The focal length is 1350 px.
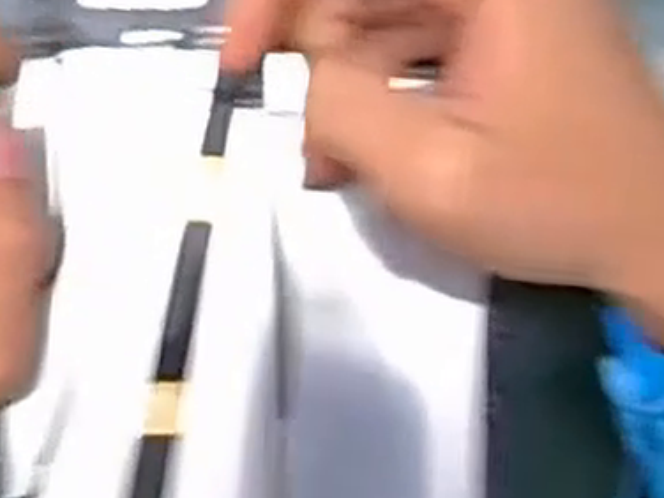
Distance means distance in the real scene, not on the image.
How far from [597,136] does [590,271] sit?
33mm

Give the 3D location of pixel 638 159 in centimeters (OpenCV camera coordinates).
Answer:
(7.6, -2.2, 32.9)

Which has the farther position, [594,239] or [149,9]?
[149,9]

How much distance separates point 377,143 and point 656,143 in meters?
0.074

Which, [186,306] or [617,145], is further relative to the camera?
[186,306]

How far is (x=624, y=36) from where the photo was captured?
1.101 feet

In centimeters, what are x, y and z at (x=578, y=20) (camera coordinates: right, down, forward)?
(5.9, -5.5, 32.4)

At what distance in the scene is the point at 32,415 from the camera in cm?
38.5

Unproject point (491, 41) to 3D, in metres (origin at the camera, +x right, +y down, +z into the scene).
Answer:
(0.037, -0.048, 0.309)

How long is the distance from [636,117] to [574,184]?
0.088 feet

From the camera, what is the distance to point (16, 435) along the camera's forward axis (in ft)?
1.261

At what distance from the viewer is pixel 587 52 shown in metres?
0.325

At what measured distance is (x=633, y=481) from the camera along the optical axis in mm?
399

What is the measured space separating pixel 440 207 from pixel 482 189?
1.1cm

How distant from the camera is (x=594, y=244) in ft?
1.072

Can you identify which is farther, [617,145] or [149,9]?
[149,9]

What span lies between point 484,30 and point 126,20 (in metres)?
0.122

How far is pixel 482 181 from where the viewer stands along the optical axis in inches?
12.21

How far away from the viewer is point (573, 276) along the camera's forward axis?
0.331m

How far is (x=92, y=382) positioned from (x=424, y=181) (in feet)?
0.420

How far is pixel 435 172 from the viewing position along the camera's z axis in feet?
1.011
